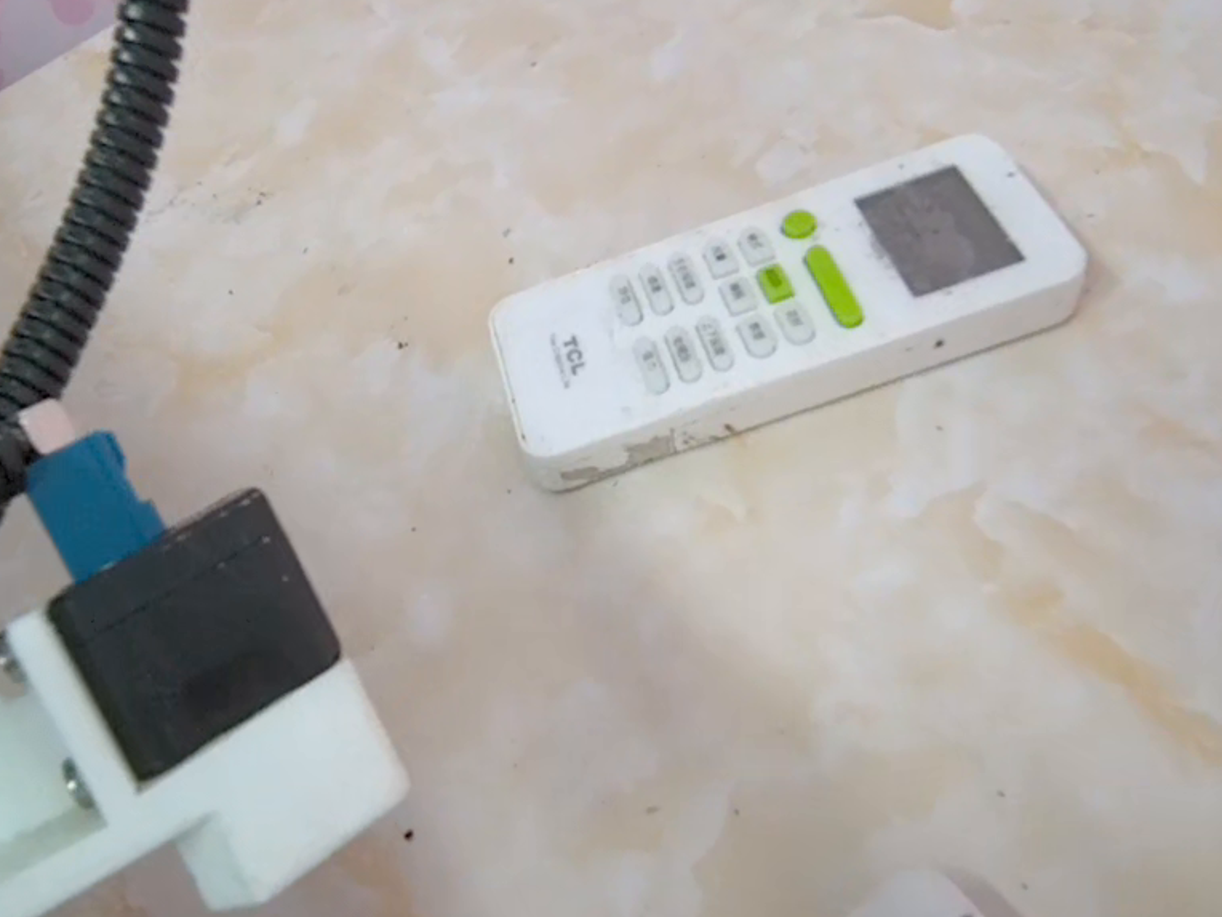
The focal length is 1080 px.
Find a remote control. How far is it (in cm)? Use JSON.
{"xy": [917, 261], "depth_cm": 26.2}
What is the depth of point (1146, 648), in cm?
21.2
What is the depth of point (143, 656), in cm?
12.4
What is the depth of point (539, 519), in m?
0.267
